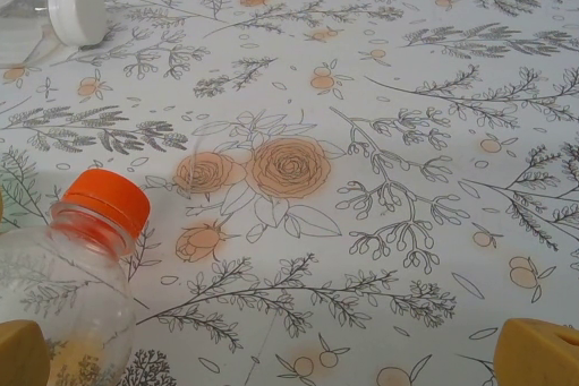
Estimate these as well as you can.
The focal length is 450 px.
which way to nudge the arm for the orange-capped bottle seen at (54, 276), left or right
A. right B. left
B
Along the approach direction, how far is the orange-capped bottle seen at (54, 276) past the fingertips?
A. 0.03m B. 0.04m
B
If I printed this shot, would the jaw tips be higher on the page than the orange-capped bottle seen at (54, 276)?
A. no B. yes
A
